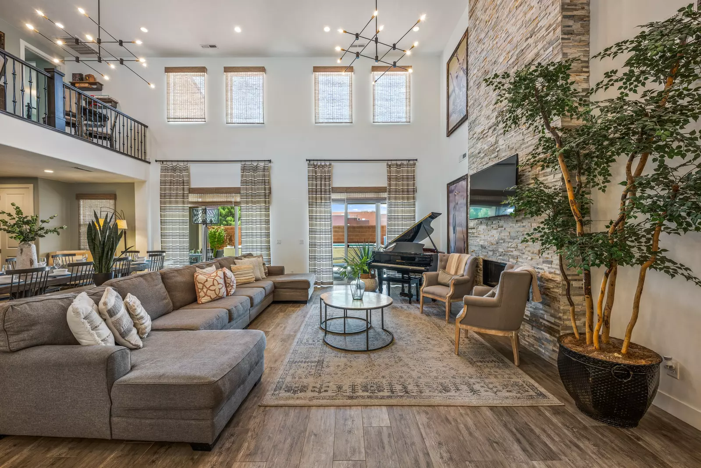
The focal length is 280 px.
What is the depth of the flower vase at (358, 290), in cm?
359.6
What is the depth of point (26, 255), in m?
3.584
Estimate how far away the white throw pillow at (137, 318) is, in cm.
239.5
